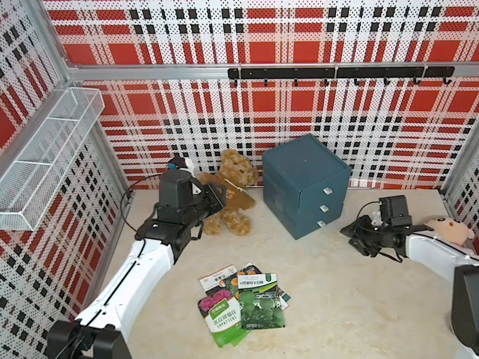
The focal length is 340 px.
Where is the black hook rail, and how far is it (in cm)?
(446, 73), 90.9 cm
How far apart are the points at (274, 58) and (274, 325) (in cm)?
71.1
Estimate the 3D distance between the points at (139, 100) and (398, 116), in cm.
78.6
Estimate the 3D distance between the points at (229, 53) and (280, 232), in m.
0.547
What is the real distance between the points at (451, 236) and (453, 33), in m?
0.546
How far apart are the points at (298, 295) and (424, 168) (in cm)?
66.3
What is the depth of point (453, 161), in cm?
119.0
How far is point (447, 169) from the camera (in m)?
1.213
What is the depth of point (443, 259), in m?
0.608
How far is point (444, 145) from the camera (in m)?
1.135
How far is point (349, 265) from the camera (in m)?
1.042
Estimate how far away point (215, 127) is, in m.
1.091
